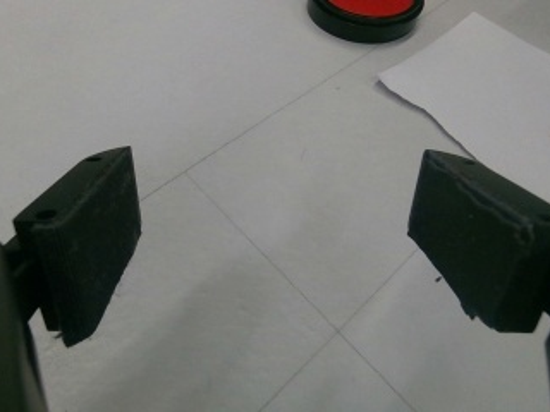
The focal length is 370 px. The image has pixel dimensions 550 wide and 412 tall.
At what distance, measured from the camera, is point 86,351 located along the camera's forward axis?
123 mm

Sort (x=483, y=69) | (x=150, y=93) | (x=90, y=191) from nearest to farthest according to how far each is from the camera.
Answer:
(x=90, y=191) → (x=150, y=93) → (x=483, y=69)

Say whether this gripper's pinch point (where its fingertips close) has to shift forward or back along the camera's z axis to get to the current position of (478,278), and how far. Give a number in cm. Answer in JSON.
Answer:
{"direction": "back", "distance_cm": 2.5}

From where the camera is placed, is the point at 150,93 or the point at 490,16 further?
the point at 490,16

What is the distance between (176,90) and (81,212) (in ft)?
0.439

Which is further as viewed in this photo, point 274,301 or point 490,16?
point 490,16

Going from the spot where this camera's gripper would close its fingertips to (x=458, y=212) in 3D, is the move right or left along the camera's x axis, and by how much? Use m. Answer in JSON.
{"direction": "right", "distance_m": 0.044}

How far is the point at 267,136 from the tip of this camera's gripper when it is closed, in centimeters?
7.8

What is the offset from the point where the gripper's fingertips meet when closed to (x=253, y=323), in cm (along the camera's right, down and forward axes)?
(-0.6, 4.7, 2.6)

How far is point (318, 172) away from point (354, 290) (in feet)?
0.183

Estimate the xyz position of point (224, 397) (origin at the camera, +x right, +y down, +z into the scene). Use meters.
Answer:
(-0.017, 0.063, 0.121)

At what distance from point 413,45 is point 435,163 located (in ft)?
0.521

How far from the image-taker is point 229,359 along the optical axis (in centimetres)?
12.7

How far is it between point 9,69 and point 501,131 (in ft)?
0.841

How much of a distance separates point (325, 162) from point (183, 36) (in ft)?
0.382

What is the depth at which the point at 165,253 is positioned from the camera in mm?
145

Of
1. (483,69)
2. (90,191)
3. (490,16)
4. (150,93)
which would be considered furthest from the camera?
(490,16)

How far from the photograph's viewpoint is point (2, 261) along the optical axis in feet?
0.208

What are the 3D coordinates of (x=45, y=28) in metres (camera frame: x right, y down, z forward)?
(-0.134, -0.104, 0.209)

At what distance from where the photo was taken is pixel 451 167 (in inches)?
3.66

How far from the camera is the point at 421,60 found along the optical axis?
216mm

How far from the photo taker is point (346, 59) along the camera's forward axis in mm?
214

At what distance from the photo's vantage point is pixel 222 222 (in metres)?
0.154

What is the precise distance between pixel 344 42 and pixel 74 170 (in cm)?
18.4

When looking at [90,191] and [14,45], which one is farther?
[14,45]

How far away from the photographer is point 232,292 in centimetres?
13.9

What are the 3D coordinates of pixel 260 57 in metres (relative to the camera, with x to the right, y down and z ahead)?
(-0.008, -0.084, 0.209)
